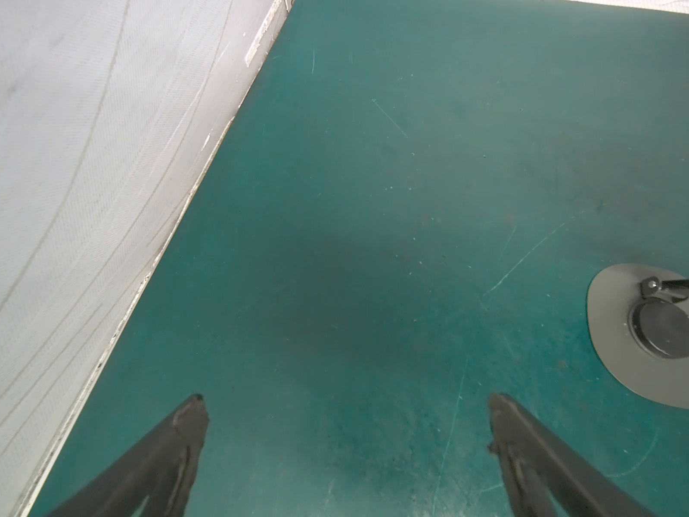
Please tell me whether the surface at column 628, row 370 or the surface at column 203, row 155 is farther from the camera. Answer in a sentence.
The surface at column 203, row 155 lies farther out.

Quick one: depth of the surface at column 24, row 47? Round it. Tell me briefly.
Roughly 15 cm.

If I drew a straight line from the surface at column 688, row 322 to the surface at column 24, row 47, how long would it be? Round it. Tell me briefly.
Roughly 41 cm in a straight line.

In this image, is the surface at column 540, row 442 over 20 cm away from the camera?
no

